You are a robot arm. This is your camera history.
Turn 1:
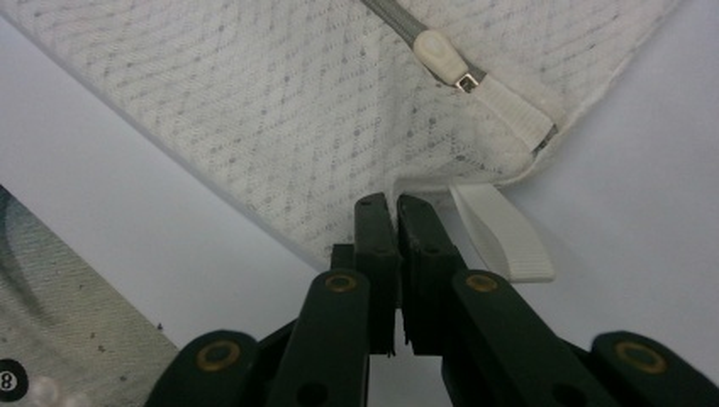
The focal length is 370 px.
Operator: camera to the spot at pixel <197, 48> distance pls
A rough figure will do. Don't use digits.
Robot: thirteen centimetres
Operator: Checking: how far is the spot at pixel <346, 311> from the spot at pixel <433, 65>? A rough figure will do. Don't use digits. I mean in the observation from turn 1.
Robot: nine centimetres
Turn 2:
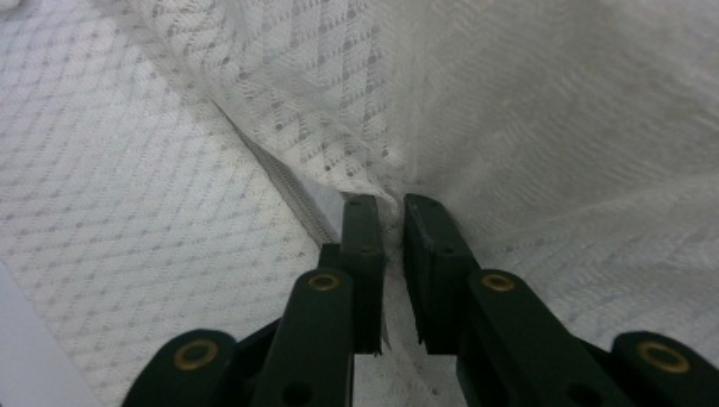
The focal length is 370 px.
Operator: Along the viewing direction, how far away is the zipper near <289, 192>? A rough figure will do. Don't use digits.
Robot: eleven centimetres
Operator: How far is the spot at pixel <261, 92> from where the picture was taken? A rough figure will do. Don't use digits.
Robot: eleven centimetres
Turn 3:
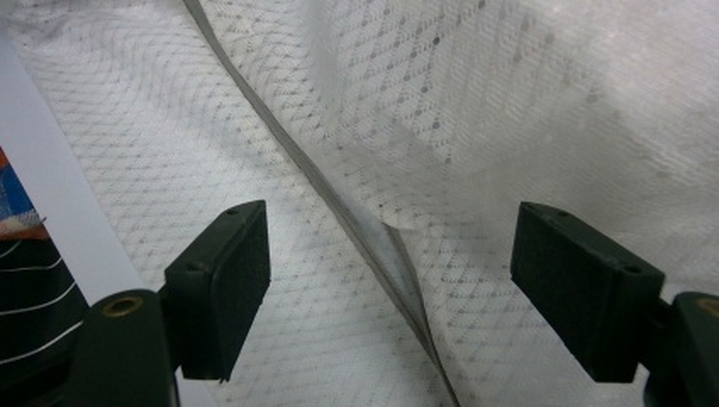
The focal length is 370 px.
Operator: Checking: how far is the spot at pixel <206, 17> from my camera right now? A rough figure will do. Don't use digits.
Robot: seventeen centimetres
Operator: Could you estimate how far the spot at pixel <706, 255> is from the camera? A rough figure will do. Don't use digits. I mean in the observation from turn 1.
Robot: twelve centimetres
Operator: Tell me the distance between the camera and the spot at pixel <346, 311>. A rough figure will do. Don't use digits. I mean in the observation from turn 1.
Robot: six centimetres
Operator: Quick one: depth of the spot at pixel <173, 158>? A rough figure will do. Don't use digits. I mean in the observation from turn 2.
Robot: thirteen centimetres
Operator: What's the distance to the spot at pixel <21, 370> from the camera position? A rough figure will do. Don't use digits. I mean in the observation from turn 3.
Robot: nineteen centimetres
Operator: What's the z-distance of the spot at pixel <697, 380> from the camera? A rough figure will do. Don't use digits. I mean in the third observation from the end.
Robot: five centimetres
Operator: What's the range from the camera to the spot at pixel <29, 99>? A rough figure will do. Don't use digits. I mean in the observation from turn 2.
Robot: thirteen centimetres
